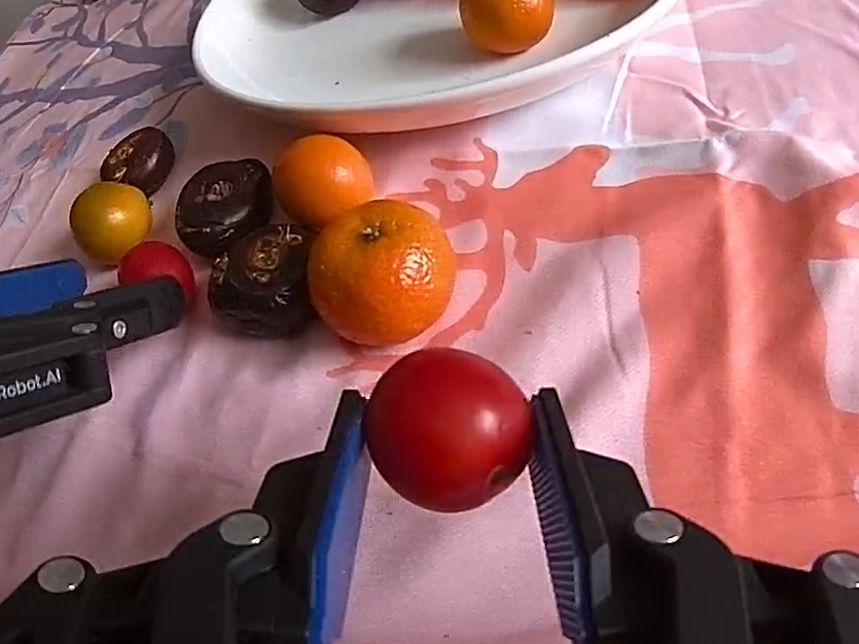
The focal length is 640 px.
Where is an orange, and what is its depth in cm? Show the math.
Position in the image: (385, 261)
Opposite edges: (312, 303), (449, 245)
Size in the image = √((449 - 312)² + (303 - 245)²) = 149 px
True size ≈ 4.4 cm
Distance = focal length × true size / size in the image = 640 × 4.4 / 149 = 18.9 cm
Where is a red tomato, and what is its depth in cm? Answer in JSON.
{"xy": [448, 420], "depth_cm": 10.4}
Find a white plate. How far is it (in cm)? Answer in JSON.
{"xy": [396, 62], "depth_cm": 28.5}
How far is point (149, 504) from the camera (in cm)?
17.5
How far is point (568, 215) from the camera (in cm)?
21.2
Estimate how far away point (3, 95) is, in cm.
44.5
